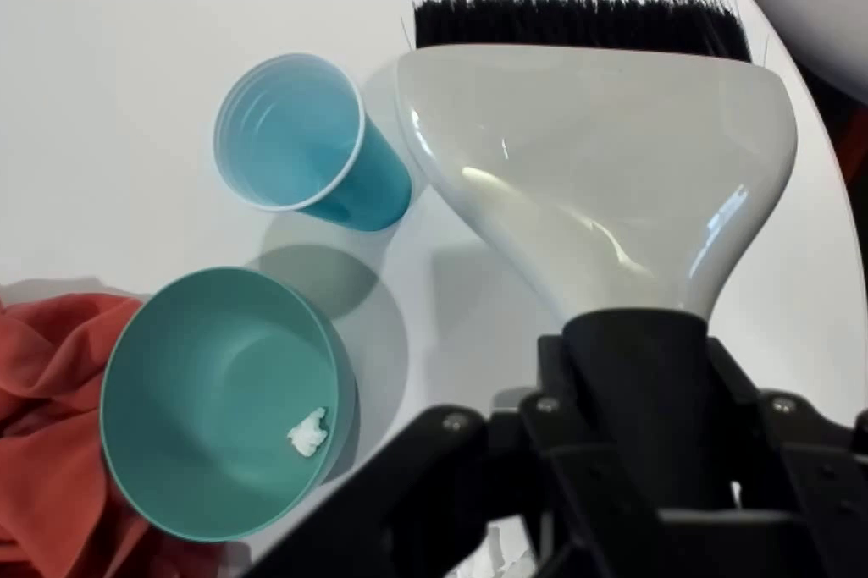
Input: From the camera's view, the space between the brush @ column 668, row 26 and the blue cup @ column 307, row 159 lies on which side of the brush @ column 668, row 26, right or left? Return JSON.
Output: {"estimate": "left"}
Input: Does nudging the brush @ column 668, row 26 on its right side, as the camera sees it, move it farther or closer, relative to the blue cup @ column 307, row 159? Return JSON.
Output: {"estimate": "closer"}
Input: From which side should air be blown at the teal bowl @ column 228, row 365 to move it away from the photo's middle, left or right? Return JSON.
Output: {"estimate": "right"}
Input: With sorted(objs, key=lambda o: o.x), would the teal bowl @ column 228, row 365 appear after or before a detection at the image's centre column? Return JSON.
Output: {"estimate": "before"}
